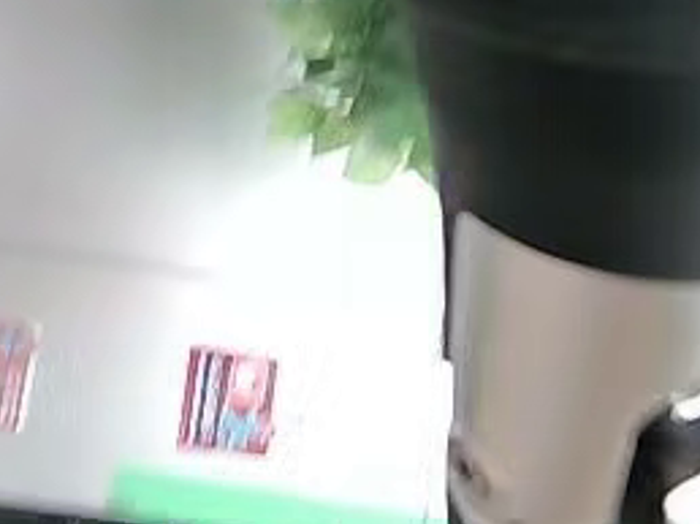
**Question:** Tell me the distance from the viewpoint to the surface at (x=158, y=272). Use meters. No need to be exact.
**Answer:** Its depth is about 1.21 meters.

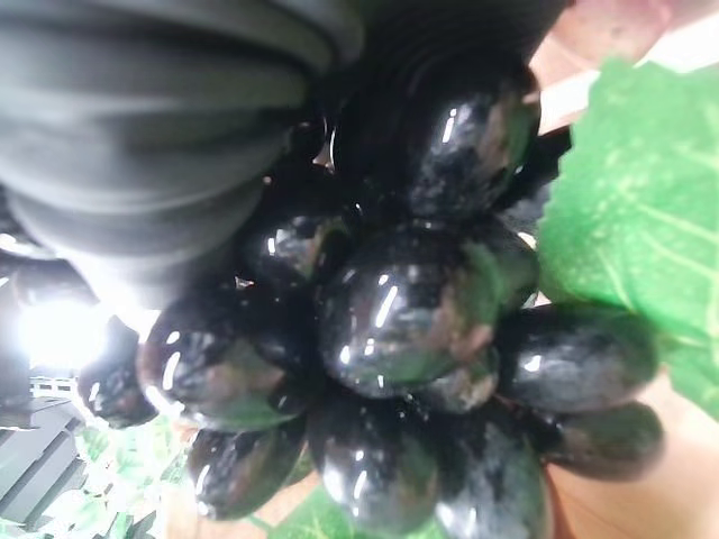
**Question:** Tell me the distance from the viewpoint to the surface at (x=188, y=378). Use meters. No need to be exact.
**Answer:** Its depth is about 0.06 meters.

